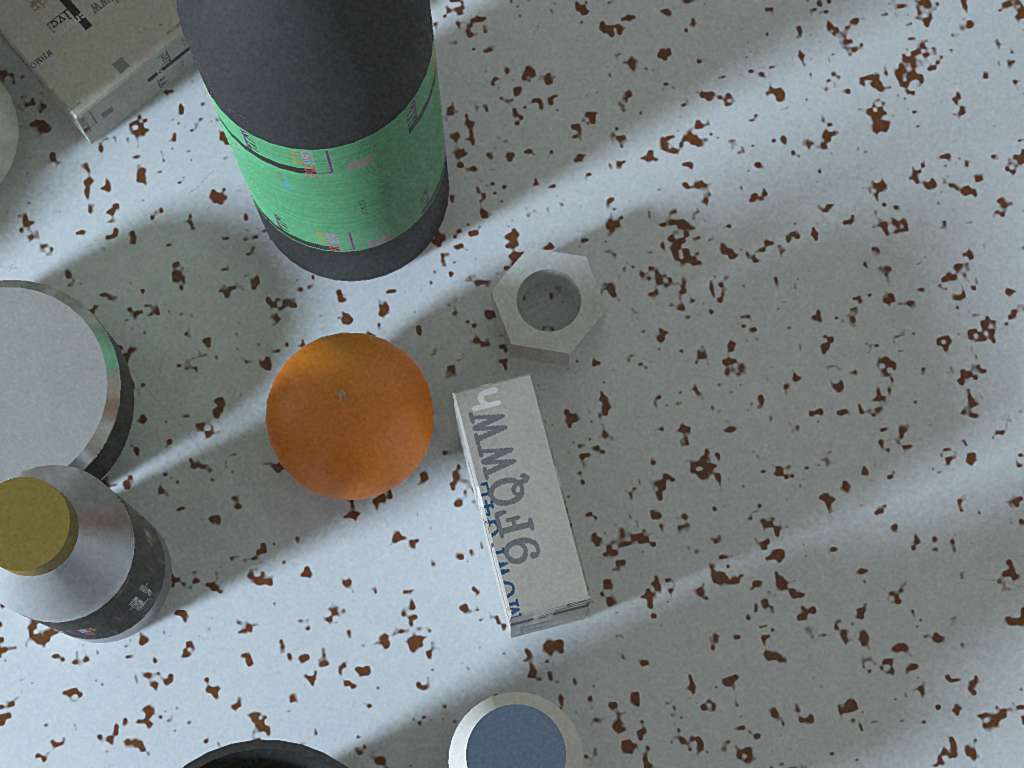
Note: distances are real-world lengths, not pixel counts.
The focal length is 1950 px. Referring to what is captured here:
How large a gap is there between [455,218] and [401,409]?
0.103 m

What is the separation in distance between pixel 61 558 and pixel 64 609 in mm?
30

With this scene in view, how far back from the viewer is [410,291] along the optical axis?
758 millimetres

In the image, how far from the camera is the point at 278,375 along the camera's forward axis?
27.88 inches

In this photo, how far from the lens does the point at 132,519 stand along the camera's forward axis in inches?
26.28

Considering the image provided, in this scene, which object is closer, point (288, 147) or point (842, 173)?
point (288, 147)

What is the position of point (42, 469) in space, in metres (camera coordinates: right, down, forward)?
(-0.157, 0.029, 0.651)

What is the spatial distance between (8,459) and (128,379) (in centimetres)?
5.6

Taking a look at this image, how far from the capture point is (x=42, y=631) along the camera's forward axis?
28.68 inches

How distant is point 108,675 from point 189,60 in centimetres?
24.3

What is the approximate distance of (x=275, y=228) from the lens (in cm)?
72.4

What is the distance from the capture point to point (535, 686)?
2.373 ft

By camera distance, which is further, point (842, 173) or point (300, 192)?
point (842, 173)

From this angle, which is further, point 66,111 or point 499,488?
point 66,111

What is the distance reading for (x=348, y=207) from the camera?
670 millimetres

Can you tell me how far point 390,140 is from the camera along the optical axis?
2.061ft

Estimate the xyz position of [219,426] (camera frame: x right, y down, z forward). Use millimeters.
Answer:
(-112, 16, 746)
